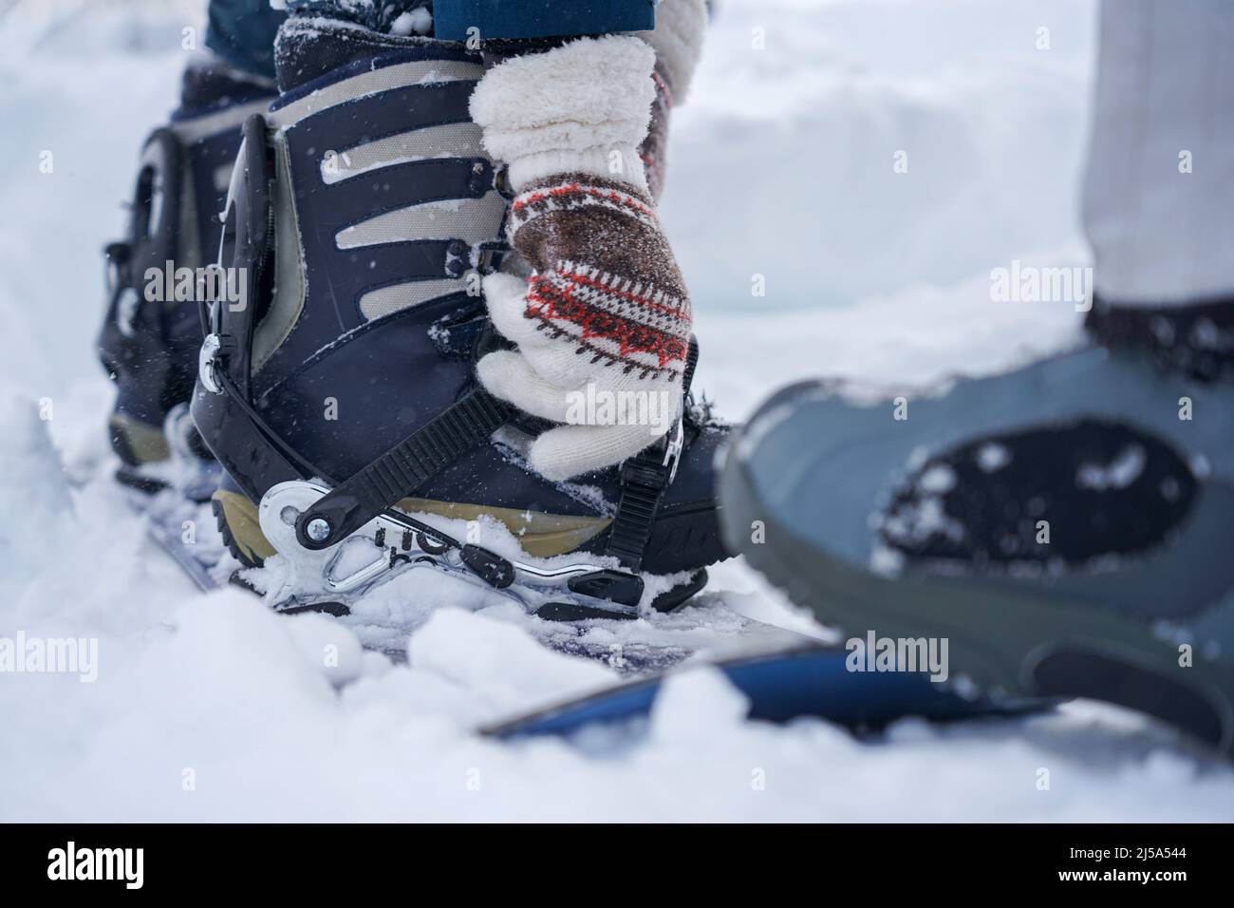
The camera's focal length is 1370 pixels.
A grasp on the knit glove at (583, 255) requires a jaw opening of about 9.5 cm.
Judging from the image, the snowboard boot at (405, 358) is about 35.1 cm long.
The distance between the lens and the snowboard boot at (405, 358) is 75.4 cm.
